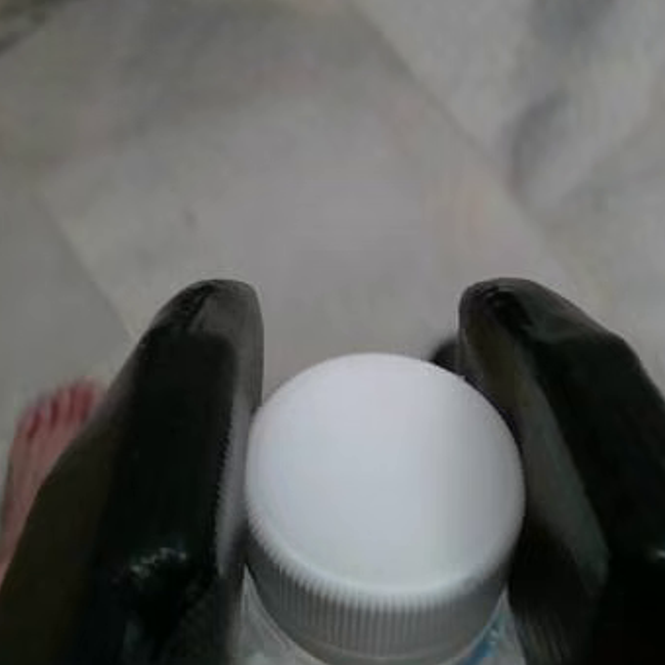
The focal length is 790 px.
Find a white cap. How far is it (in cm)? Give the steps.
Position in the image: (384, 466)
Edge pixels: (249, 515), (521, 515)
Apparent size = 521 − 249 = 272 px
True size ≈ 2.5 cm
Depth = focal length × true size ÷ apparent size = 790 × 2.5 ÷ 272 = 7.3 cm
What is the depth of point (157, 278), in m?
0.69
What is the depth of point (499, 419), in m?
0.08
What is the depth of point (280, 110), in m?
0.68
